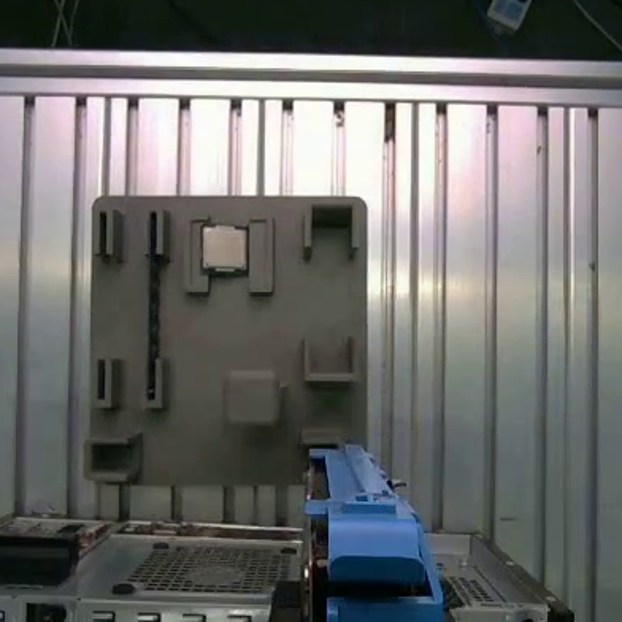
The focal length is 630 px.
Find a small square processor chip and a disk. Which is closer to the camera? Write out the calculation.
Small square processor chip: at (219, 249), depth ≈ 46.6 cm
Disk: at (364, 600), depth ≈ 12.0 cm
Compare the depths: 12.0 < 46.6
Answer: disk
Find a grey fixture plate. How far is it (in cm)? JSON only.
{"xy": [230, 340], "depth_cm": 47.4}
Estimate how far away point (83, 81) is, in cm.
48.5
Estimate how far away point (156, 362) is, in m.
0.455
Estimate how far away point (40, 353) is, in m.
0.481
